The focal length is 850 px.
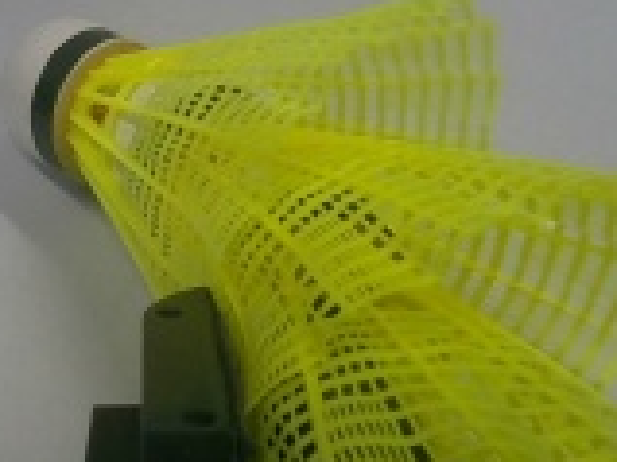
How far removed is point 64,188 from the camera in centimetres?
15.5

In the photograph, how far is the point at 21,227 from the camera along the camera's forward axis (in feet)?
0.48

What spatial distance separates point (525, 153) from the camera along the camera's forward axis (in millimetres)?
186

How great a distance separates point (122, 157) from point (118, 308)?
3.2 cm

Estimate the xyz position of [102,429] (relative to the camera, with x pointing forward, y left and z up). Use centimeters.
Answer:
(8.1, 2.0, -2.0)

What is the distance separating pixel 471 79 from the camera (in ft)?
0.63

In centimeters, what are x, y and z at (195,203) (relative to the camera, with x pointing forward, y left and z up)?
(10.2, 1.4, 0.3)

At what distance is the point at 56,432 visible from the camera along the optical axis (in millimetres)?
123

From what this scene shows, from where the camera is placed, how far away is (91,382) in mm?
129

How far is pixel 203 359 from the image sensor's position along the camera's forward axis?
0.269ft

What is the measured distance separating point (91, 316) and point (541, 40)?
0.13m

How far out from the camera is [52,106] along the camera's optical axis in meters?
0.13

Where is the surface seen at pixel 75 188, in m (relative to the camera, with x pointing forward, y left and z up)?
(0.155, 0.044, 0.008)

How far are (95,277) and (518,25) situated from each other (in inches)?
4.96

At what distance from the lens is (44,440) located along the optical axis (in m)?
0.12
